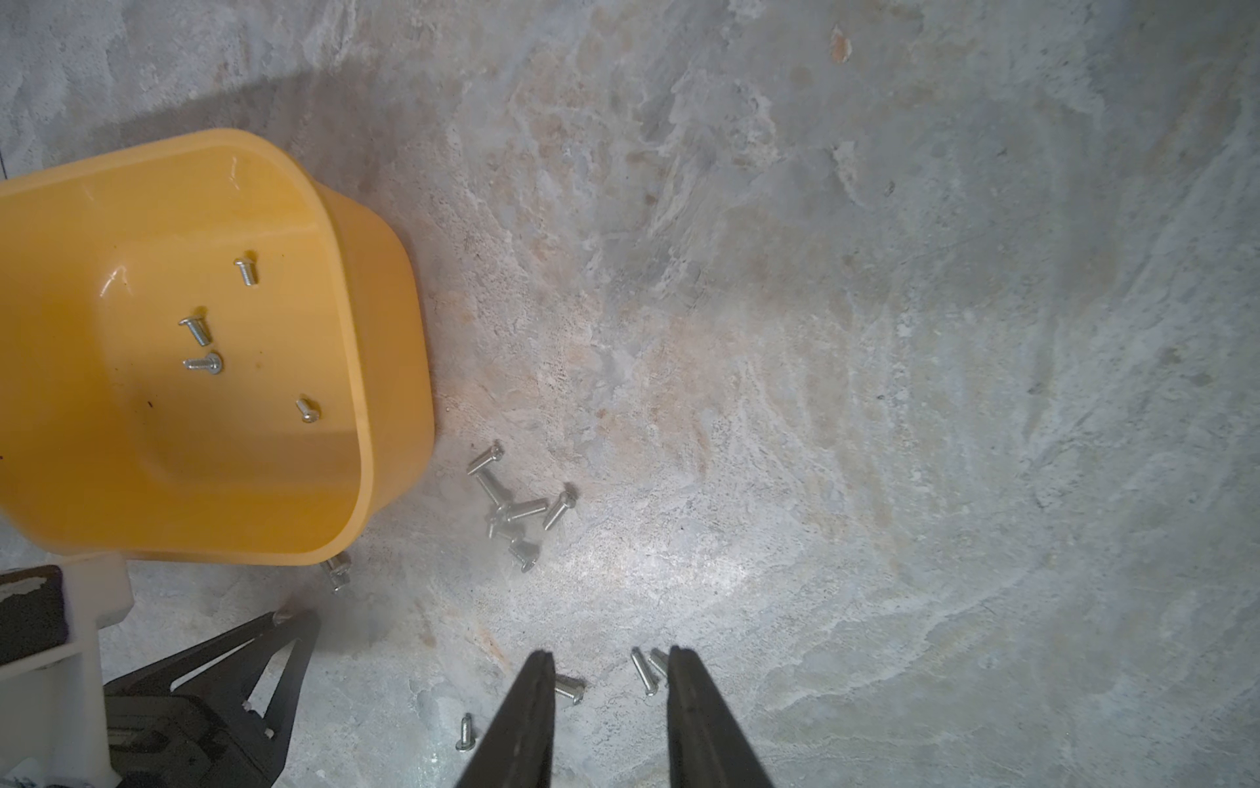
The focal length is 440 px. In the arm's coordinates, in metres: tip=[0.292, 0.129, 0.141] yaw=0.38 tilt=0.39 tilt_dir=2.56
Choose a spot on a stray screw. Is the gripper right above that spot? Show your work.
Stray screw: at (194, 324)
Going straight down, the gripper lands at: (674, 485)
Offset right in the picture ~ -0.282 m
Offset up in the picture ~ 0.076 m
Picture right, in the arm's axes = (cos(yaw), sin(yaw)) = (cos(0.38), sin(0.38)) = (0.929, 0.371)
Picture up, in the arm's axes = (-sin(yaw), cos(yaw)) = (-0.371, 0.929)
Move = offset right * picture right + offset up * picture up = -0.282 * (0.929, 0.371) + 0.076 * (-0.371, 0.929) = (-0.290, -0.034) m
New position = tip + move = (0.292, 0.129) + (-0.290, -0.034) = (0.002, 0.095) m
Length of the move = sqrt((-0.290)**2 + (-0.034)**2) = 0.292 m
Lined up (within 0.02 m)? 0.292 >= 0.02, so no
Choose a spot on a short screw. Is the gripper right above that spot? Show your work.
Short screw: at (492, 455)
Going straight down, the gripper lands at: (674, 485)
Offset right in the picture ~ -0.096 m
Offset up in the picture ~ 0.011 m
Picture right, in the arm's axes = (cos(yaw), sin(yaw)) = (cos(0.38), sin(0.38)) = (0.929, 0.371)
Picture up, in the arm's axes = (-sin(yaw), cos(yaw)) = (-0.371, 0.929)
Move = offset right * picture right + offset up * picture up = -0.096 * (0.929, 0.371) + 0.011 * (-0.371, 0.929) = (-0.093, -0.025) m
New position = tip + move = (0.292, 0.129) + (-0.093, -0.025) = (0.199, 0.104) m
Length of the move = sqrt((-0.093)**2 + (-0.025)**2) = 0.096 m
Lined up (within 0.02 m)? 0.096 >= 0.02, so no
